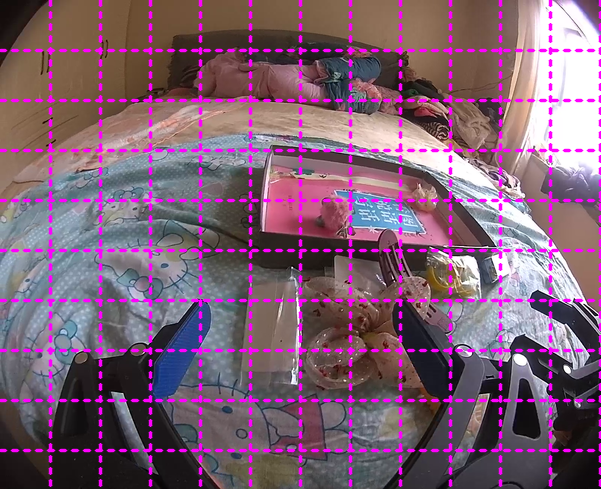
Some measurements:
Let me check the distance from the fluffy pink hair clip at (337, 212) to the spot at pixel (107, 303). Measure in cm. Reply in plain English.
About 23.9 centimetres.
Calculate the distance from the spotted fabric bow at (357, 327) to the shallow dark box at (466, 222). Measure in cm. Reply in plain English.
27.1 centimetres
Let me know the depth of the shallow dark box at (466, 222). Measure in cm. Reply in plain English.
It's roughly 29.1 centimetres from the lens.
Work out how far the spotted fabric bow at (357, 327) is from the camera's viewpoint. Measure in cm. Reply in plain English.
Around 15.3 centimetres.
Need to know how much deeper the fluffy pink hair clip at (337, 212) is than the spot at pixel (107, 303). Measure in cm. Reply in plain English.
That's about 10.1 centimetres.
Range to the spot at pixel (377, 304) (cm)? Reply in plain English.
About 15.9 centimetres from the camera.
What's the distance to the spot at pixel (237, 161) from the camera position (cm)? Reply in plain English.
That's 37.1 centimetres.
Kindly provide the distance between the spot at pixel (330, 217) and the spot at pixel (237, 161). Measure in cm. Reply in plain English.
Close to 21.9 centimetres.
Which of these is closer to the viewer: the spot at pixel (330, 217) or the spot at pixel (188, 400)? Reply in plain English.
The spot at pixel (188, 400), I think.
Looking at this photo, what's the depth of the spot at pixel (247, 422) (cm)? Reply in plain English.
Its depth is about 10.9 centimetres.
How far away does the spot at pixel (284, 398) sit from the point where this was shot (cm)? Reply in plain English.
I'd estimate 12.4 centimetres.
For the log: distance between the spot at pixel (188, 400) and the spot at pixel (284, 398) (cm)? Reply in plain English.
6.4 centimetres
